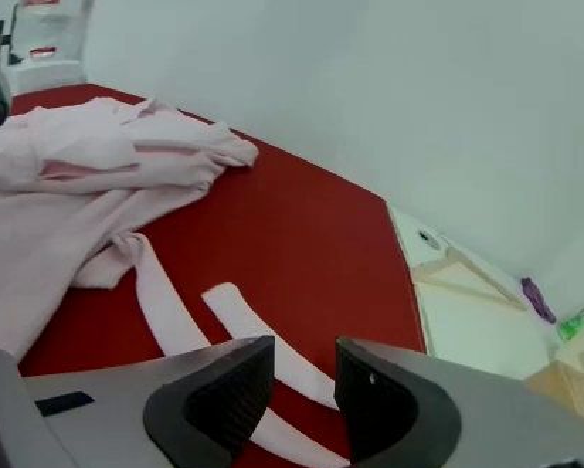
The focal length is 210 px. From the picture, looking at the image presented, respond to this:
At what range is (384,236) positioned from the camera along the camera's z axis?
35.8cm

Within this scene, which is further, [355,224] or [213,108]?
[213,108]

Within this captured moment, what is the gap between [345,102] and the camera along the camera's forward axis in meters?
0.452

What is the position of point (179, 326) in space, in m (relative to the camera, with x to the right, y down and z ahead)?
(-0.078, 0.063, 0.131)

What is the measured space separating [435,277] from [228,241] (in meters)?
0.323

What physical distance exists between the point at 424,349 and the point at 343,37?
0.599 metres

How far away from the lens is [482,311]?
28.2cm

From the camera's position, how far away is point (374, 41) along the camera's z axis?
1.188ft

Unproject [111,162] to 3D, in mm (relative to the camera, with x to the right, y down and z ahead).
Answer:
(-226, -89, 215)

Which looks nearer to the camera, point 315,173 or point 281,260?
point 281,260

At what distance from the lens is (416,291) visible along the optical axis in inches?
10.32

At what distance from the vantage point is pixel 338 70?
41.7 centimetres

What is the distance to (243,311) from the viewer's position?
6.35 inches

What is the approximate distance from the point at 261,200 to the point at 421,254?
0.995 ft

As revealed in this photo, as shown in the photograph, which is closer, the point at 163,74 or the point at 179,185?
the point at 179,185

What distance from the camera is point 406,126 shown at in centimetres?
44.0

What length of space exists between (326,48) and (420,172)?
375 millimetres

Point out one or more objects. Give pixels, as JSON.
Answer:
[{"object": "clear container", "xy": [53, 9]}]
